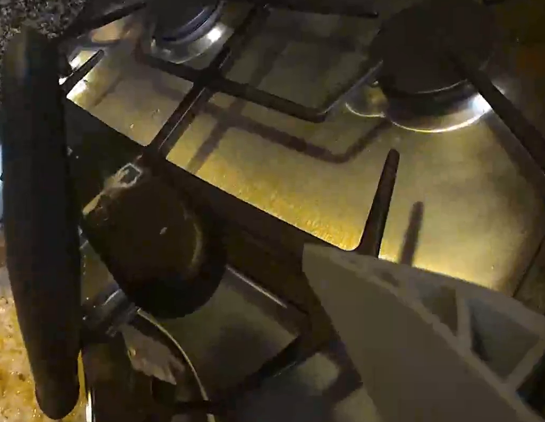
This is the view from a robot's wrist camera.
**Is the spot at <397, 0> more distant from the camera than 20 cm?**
Yes

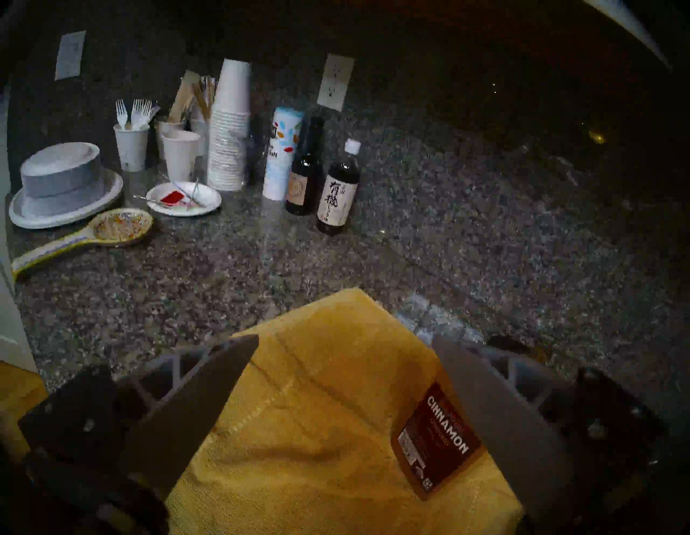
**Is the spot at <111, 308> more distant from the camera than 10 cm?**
Yes

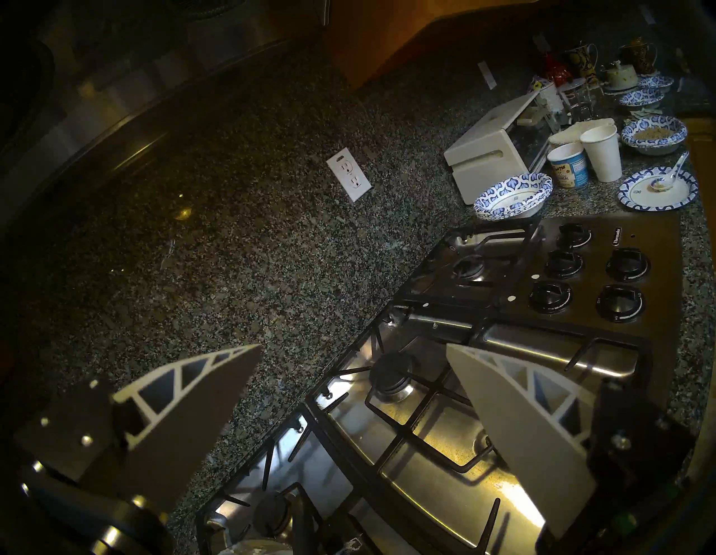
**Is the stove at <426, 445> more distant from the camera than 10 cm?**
Yes

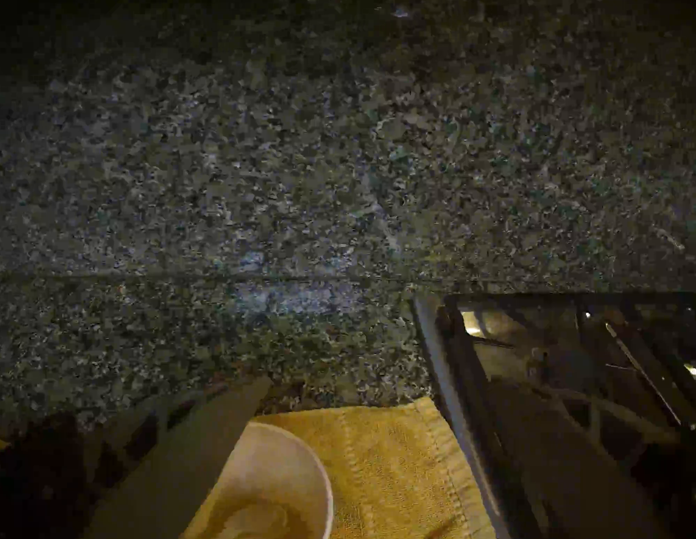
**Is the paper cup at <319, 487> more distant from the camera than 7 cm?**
Yes

